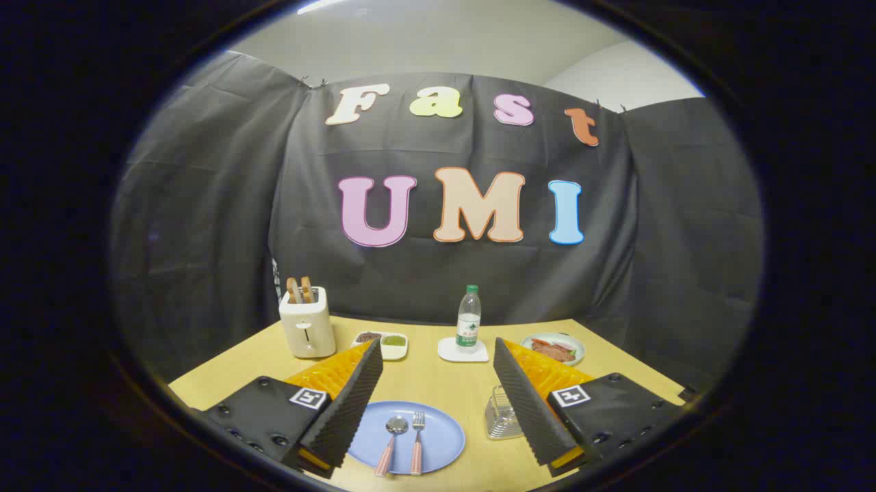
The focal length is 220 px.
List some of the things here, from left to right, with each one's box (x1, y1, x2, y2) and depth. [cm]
1. white toaster: [279, 286, 336, 358]; 44.0 cm
2. colorful letter: [326, 83, 390, 125]; 76.7 cm
3. colorful letter: [339, 176, 416, 247]; 81.7 cm
4. white divided dish: [350, 331, 409, 360]; 54.8 cm
5. colorful letter: [409, 87, 463, 118]; 79.5 cm
6. colorful letter: [433, 167, 525, 242]; 83.9 cm
7. white divided dish: [437, 337, 489, 362]; 60.7 cm
8. plastic bottle: [456, 285, 481, 353]; 57.4 cm
9. colorful letter: [494, 94, 534, 126]; 81.7 cm
10. red meat slice: [532, 339, 575, 361]; 50.4 cm
11. colorful letter: [548, 180, 584, 245]; 86.3 cm
12. colorful letter: [565, 108, 599, 146]; 82.7 cm

